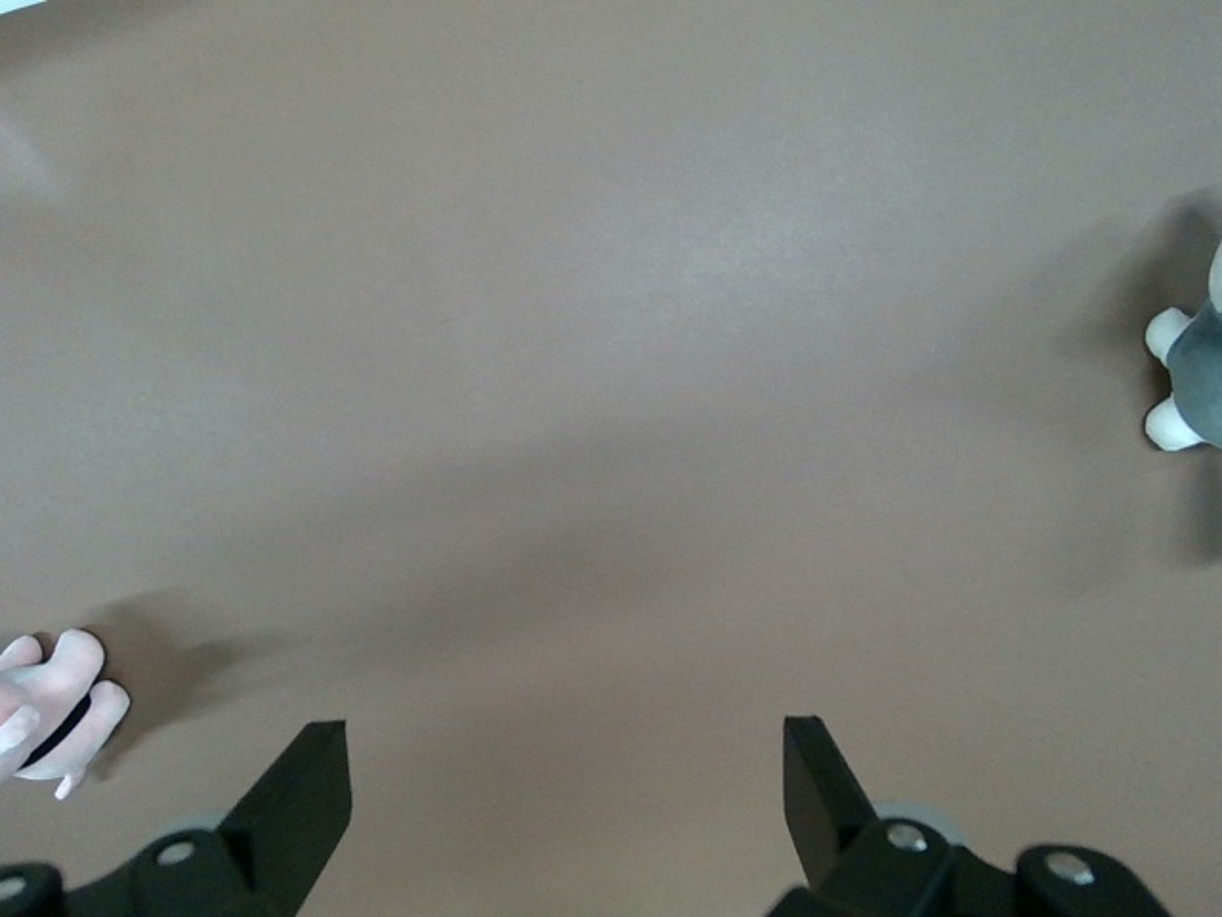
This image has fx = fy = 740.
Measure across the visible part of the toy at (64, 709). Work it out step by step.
True span ≈ 15.0 cm
Opposite edges: (64, 633), (64, 795)
Span in the image = 795 - 633 = 162 px
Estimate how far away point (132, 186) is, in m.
0.591
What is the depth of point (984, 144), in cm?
56.2
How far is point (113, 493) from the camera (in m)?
0.637
